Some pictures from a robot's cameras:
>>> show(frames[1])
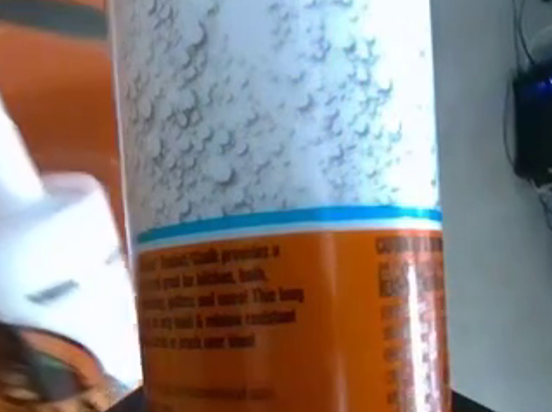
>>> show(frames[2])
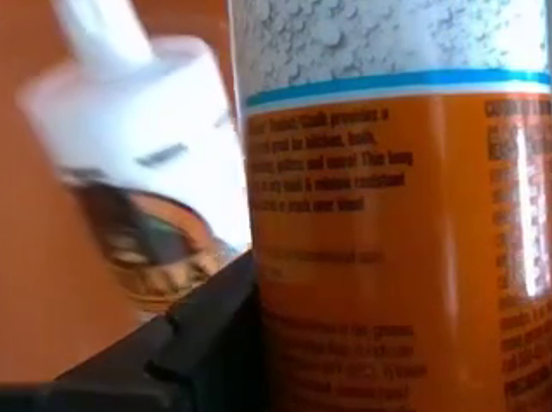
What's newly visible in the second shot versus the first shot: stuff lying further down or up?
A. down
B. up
A
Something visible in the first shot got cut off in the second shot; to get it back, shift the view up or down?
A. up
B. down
A
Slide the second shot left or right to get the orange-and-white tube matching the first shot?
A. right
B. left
B
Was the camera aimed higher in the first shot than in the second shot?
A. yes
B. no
A
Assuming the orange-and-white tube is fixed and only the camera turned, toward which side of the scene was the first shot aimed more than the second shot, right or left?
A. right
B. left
A
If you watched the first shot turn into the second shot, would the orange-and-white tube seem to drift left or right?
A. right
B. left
A
